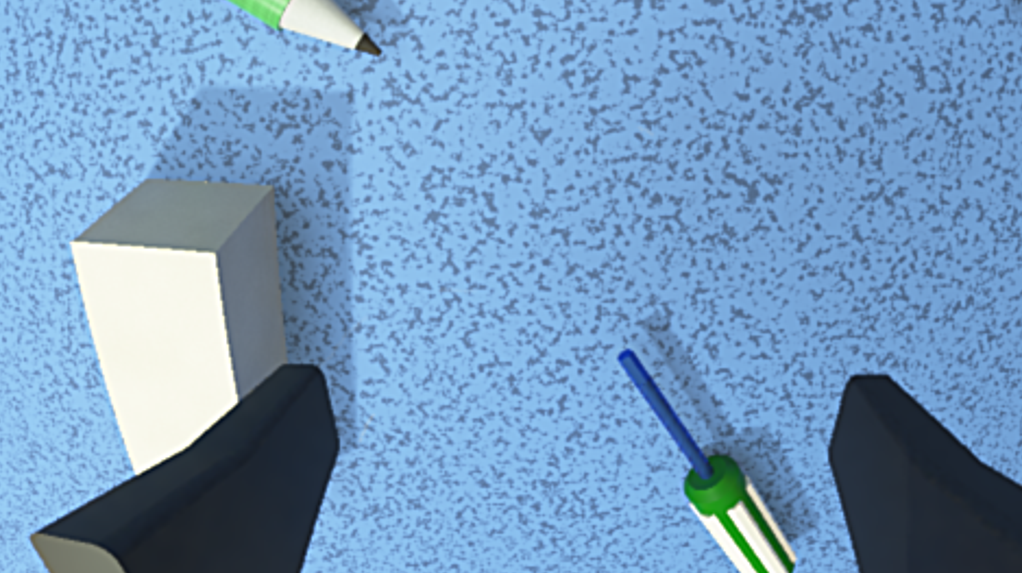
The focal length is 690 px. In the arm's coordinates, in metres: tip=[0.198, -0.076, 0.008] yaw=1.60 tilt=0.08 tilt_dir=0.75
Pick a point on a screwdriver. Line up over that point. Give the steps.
Screwdriver: pixel (722, 495)
Spot straight below the gripper: (568, 174)
Error right in the picture ≈ 0.046 m
Error up in the picture ≈ -0.094 m
Picture right, in the arm's axes = (cos(yaw), sin(yaw)) = (cos(1.60), sin(1.60)) = (-0.029, 1.000)
Picture up, in the arm's axes = (-sin(yaw), cos(yaw)) = (-1.000, -0.029)
Move = error right × picture right + error up × picture up = 0.046 × (-0.029, 1.000) + (-0.094) × (-1.000, -0.029) = (0.093, 0.049) m
Goal = tip + move = (0.198, -0.076) + (0.093, 0.049) = (0.291, -0.027) m
Distance to move = √(0.093² + 0.049²) = 0.105 m
Lined up already (within 0.02 m)? 0.105 ≥ 0.02, so no
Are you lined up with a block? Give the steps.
Block: pixel (181, 306)
Spot straight below the gripper: (568, 174)
Error right in the picture ≈ -0.088 m
Error up in the picture ≈ -0.011 m
Picture right, in the arm's axes = (cos(yaw), sin(yaw)) = (cos(1.60), sin(1.60)) = (-0.029, 1.000)
Picture up, in the arm's axes = (-sin(yaw), cos(yaw)) = (-1.000, -0.029)
Move = error right × picture right + error up × picture up = -0.088 × (-0.029, 1.000) + (-0.011) × (-1.000, -0.029) = (0.014, -0.088) m
Goal = tip + move = (0.198, -0.076) + (0.014, -0.088) = (0.212, -0.164) m
Distance to move = √(0.014² + (-0.088)²) = 0.089 m
Lined up (within 0.02 m)? 0.089 ≥ 0.02, so no
